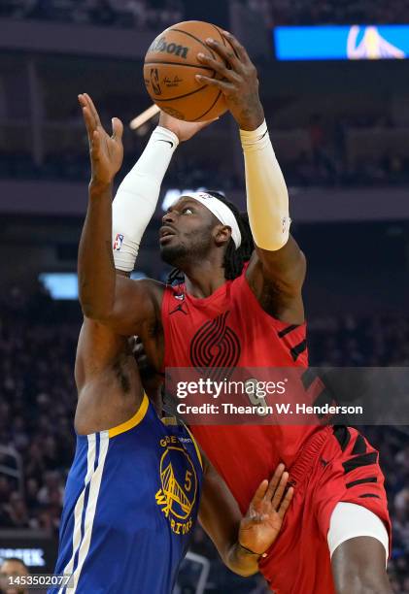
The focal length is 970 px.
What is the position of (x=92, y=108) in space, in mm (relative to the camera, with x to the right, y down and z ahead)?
(-423, -716, 3688)

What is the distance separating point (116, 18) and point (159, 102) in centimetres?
1897

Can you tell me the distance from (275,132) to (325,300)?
4.41 m

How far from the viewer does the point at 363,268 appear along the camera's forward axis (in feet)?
80.4

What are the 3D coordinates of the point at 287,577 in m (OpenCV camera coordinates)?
(0.36, 1.22, 4.25)

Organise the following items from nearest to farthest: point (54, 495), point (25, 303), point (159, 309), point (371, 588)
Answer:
point (371, 588), point (159, 309), point (54, 495), point (25, 303)

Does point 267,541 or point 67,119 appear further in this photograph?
point 67,119

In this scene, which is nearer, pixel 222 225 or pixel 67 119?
pixel 222 225

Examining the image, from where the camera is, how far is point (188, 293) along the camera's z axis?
443cm

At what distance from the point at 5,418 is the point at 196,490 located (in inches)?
512

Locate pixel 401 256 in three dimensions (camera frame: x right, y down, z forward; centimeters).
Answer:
(496, -101, 2450)

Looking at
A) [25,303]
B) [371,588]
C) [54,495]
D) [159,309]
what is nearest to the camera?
[371,588]

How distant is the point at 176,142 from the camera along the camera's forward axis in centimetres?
468

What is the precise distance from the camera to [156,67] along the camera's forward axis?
4.05 m

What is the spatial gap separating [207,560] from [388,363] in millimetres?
10308

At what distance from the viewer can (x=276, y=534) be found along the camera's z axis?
4180 mm

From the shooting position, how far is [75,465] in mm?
4059

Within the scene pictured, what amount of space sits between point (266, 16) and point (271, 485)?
68.3 ft

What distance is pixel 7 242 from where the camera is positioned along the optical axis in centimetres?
2295

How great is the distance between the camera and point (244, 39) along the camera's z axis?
2302 centimetres

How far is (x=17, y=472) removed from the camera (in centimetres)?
1397

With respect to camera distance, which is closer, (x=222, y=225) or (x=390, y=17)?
(x=222, y=225)

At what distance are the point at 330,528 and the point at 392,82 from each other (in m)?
21.9
